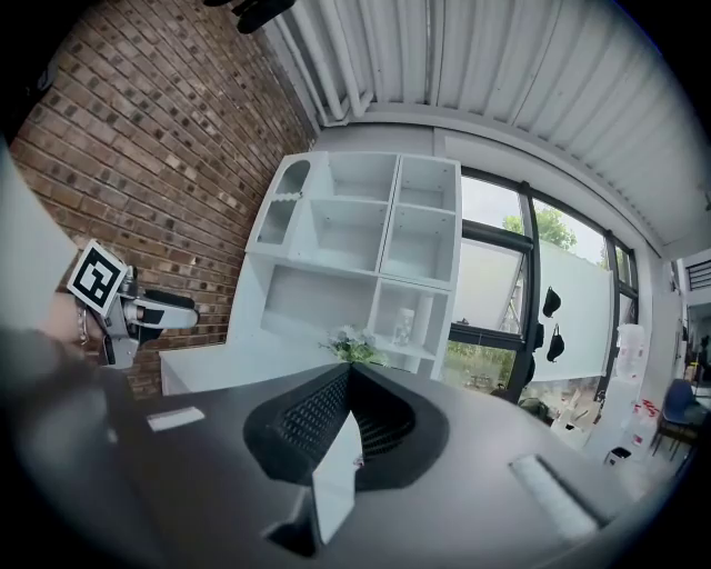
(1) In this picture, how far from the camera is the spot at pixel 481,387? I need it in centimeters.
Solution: 106.1 centimeters
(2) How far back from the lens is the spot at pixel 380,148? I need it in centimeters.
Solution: 114.6 centimeters
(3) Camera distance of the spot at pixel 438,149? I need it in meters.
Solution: 1.021 meters
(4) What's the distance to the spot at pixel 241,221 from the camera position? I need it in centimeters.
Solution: 83.7 centimeters
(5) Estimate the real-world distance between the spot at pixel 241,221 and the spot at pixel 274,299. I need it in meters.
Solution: 0.518 meters
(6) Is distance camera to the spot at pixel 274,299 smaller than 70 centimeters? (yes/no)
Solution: No
